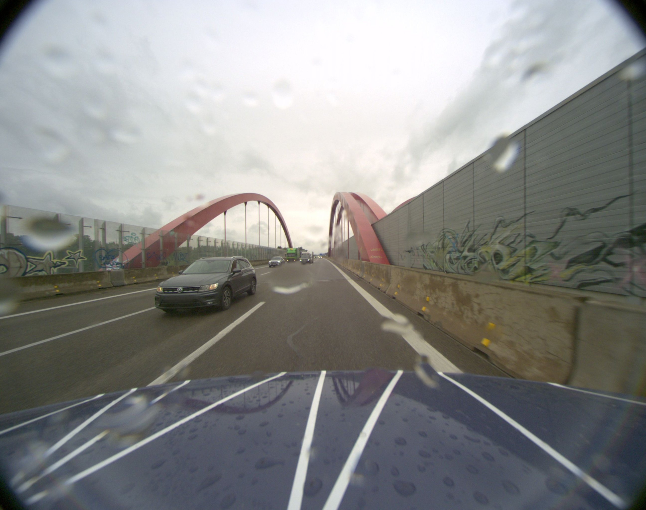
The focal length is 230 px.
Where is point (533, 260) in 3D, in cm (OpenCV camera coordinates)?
(516, 6, 559)

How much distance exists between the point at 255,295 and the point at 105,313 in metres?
4.80

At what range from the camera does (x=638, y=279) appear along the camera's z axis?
3.68 m

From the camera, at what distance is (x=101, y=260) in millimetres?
14123

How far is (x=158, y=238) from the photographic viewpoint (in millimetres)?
20157

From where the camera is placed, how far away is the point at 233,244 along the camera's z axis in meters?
35.1

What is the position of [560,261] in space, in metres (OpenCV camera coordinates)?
(5.15, 0.09, 4.94)

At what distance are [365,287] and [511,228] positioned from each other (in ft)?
20.6

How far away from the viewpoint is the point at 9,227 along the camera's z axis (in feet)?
33.0

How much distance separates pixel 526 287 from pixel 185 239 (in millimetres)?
26923

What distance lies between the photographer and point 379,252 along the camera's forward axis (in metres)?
18.0

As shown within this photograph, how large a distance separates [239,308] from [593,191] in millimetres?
9004

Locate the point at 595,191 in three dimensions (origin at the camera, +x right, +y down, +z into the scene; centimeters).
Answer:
(508, -123, 424)

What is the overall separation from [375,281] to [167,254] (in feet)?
65.2

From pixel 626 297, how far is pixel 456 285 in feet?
16.7

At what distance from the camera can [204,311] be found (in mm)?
6148

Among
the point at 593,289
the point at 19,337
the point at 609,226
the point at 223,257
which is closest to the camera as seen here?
the point at 609,226

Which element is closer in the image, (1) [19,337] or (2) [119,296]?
(1) [19,337]

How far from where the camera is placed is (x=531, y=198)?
5.58m

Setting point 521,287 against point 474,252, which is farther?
point 474,252

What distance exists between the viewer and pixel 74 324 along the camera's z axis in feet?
20.7

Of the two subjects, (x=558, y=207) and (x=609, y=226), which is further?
(x=558, y=207)

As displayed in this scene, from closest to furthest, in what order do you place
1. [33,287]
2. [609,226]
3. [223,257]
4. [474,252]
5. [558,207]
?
[609,226], [558,207], [474,252], [33,287], [223,257]
